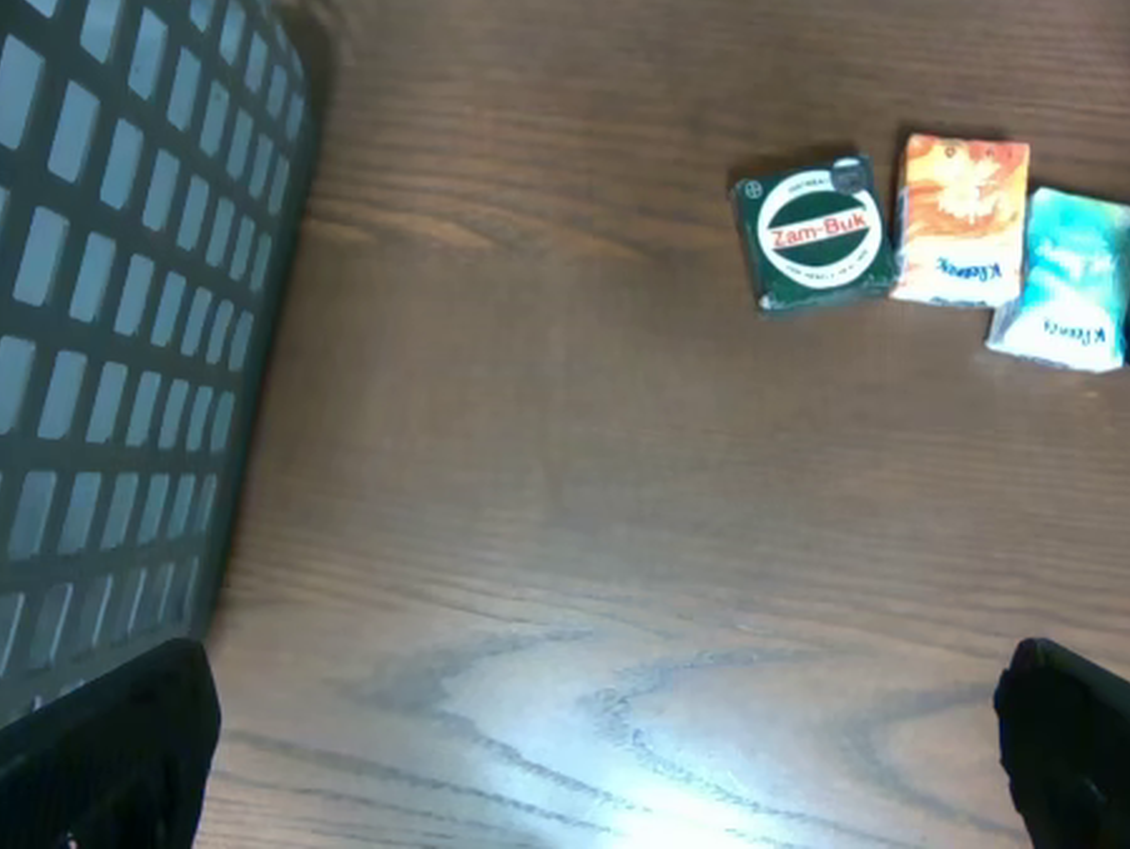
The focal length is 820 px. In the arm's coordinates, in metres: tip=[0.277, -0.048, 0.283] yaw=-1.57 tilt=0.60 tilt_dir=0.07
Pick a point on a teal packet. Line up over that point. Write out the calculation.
Teal packet: pixel (1058, 330)
Going straight down, the gripper lands at: (624, 562)
Gap right in the picture ~ 0.192 m
Gap up in the picture ~ 0.105 m
Picture right, in the arm's axes = (cos(yaw), sin(yaw)) = (cos(-1.57), sin(-1.57)) = (0.001, -1.000)
Picture up, in the arm's axes = (-sin(yaw), cos(yaw)) = (1.000, 0.001)
Move = gap right * picture right + gap up * picture up = 0.192 * (0.001, -1.000) + 0.105 * (1.000, 0.001) = (0.105, -0.192) m
New position = tip + move = (0.277, -0.048) + (0.105, -0.192) = (0.382, -0.240) m
Distance to move = sqrt(0.105**2 + (-0.192)**2) = 0.219 m
Lined up before moving (within 0.02 m)? 0.219 >= 0.02, so no
